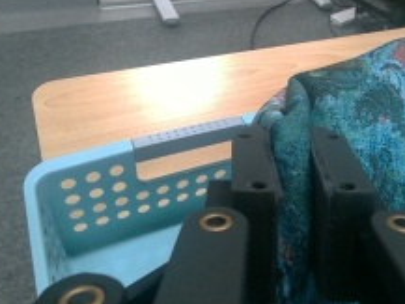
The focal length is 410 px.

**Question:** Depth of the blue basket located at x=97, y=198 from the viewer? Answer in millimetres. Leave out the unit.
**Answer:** 280

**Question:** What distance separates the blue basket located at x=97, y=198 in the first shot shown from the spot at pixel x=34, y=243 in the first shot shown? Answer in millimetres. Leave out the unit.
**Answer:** 66

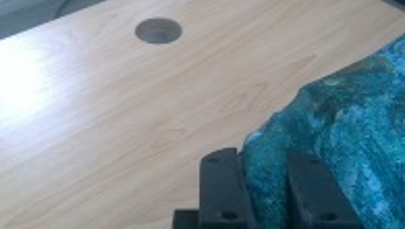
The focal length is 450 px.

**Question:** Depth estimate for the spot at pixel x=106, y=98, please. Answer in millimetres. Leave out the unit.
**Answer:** 408

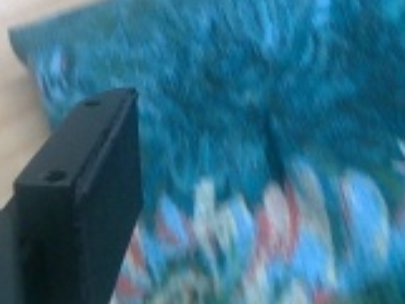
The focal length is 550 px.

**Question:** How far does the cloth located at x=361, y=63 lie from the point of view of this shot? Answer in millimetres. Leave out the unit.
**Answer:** 189

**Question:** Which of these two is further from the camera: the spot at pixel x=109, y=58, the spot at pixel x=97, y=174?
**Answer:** spot at pixel x=109, y=58

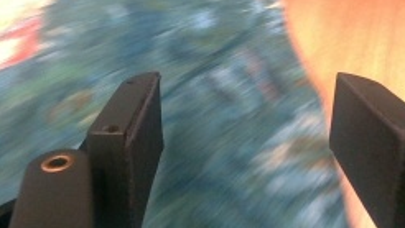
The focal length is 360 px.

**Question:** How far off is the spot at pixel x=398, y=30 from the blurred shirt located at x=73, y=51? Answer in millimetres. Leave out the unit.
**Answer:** 159

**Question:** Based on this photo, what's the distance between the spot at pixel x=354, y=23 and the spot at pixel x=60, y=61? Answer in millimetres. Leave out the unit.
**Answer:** 143

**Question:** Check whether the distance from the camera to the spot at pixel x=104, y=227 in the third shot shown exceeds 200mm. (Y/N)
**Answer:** N

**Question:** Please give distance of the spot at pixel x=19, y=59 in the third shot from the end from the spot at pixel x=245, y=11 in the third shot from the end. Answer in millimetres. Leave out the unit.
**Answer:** 246

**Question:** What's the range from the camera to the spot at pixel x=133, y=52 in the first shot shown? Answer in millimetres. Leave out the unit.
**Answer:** 1540

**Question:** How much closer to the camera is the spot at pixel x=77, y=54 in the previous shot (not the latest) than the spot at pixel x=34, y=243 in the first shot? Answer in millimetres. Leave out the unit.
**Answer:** 42

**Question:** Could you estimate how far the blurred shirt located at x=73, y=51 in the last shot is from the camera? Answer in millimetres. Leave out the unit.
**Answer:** 164

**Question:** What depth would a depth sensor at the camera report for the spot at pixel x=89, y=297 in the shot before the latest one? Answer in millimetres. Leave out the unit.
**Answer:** 76

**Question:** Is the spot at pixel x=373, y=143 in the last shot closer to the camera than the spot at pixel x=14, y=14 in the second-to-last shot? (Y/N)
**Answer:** Y

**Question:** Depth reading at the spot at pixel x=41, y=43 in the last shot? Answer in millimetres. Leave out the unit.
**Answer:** 165

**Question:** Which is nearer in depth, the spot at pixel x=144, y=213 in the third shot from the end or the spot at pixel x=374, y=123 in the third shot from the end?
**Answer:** spot at pixel x=374, y=123 in the third shot from the end

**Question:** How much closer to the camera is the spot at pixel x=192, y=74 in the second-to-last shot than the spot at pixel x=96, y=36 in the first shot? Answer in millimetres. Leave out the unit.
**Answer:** 1413

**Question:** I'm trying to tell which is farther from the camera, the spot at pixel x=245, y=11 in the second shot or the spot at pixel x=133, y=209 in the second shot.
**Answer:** spot at pixel x=245, y=11 in the second shot

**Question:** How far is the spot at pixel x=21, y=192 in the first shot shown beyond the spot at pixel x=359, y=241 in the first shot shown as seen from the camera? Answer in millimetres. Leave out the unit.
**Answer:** 1039

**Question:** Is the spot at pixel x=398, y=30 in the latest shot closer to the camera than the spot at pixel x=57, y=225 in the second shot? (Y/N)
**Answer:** Y

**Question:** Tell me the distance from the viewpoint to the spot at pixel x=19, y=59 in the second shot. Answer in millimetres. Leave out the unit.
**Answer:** 449

